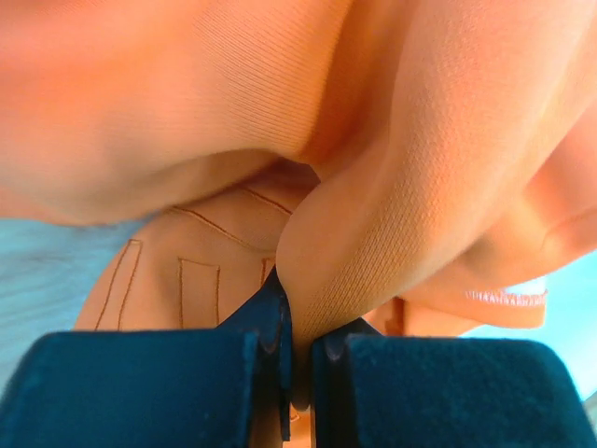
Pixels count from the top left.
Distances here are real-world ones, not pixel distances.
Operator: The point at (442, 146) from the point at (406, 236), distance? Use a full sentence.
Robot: The distance of the point at (442, 146) from the point at (406, 236) is about 2.1 centimeters.
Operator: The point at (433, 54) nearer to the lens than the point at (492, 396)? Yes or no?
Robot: No
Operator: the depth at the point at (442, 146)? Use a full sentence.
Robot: Seen from the camera, the point at (442, 146) lies at a depth of 7.8 centimeters.
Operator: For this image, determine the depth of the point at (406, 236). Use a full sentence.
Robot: The distance from the camera to the point at (406, 236) is 8.2 centimeters.
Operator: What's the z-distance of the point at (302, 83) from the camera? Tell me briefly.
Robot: The depth of the point at (302, 83) is 10.5 centimeters.
